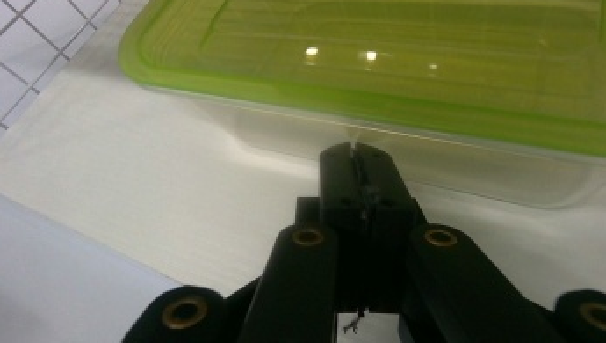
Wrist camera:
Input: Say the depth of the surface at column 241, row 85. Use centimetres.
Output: 9.4 cm.
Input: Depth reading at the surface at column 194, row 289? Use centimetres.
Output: The camera is 6.2 cm from the surface at column 194, row 289.
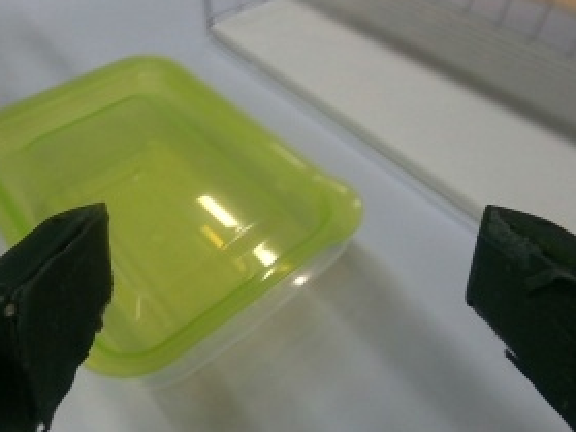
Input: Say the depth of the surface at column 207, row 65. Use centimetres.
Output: 31.1 cm.
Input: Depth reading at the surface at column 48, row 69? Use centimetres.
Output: The camera is 29.8 cm from the surface at column 48, row 69.
